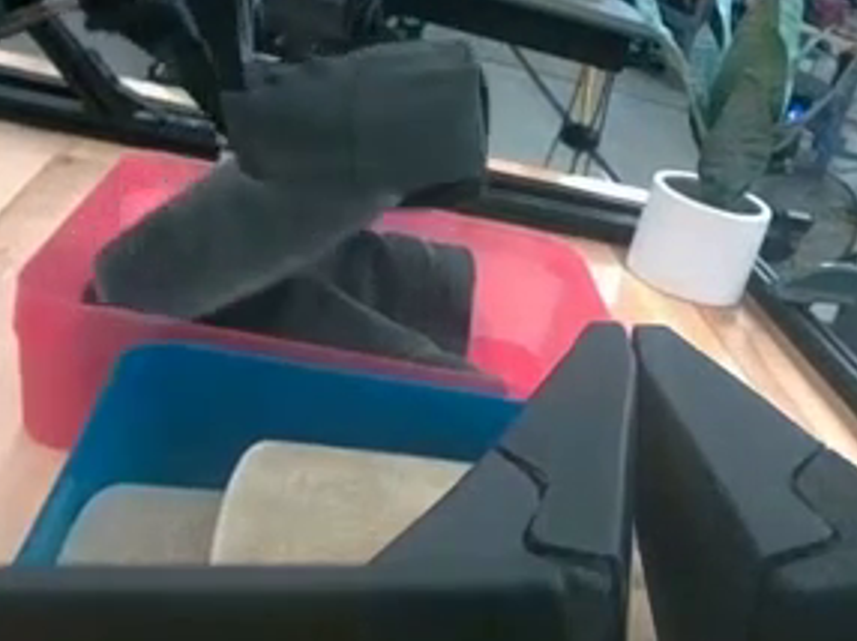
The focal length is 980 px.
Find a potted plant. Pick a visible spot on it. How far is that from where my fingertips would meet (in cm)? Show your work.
Where the fingertips would meet: pixel (640, 365), depth ≈ 10.9 cm
Potted plant: pixel (708, 220), depth ≈ 71.4 cm
Forward = object depth - fingertip depth = 71.4 - 10.9 = 60.5 cm
Right of the fingertips ≈ 10.9 cm
Down from the fingertips ≈ -0.4 cm
Straight-line distance = √(forward² + right² + down²) = √(60.5² + 10.9² + (-0.4)²) = 61.5 cm
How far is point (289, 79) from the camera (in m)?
0.387
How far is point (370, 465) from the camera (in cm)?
29.7
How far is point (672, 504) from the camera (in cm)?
8.6
